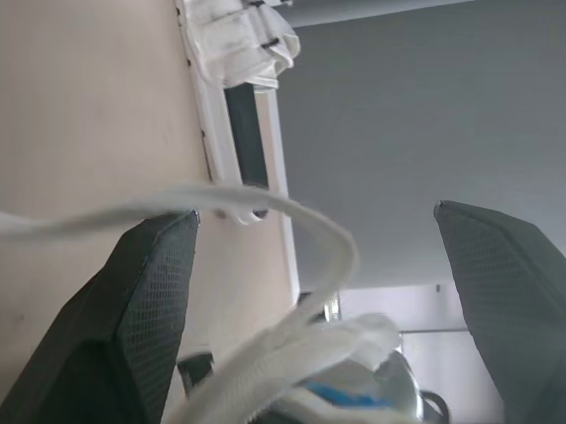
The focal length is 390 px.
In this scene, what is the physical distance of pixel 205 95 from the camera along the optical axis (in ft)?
0.906

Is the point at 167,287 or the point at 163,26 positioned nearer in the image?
the point at 167,287

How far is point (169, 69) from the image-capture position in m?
0.242

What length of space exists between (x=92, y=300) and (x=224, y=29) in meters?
0.241

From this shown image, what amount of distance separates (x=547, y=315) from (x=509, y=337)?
1.2 centimetres

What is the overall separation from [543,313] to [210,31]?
0.847ft

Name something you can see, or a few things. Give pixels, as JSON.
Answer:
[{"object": "free white strap", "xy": [264, 203]}]

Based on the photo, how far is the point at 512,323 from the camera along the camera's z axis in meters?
0.069

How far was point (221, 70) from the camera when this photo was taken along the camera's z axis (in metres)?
0.269

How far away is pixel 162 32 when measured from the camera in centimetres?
23.7

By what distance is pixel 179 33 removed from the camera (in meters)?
0.262

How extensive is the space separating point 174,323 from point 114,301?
0.025 m

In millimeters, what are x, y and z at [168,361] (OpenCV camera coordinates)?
(-23, 30, 79)

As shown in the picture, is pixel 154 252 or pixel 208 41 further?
pixel 208 41

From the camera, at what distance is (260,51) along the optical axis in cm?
26.8

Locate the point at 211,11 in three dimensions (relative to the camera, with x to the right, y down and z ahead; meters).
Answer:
(-0.047, -0.134, 0.256)

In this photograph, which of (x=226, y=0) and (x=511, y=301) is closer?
(x=511, y=301)

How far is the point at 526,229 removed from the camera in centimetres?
7.4
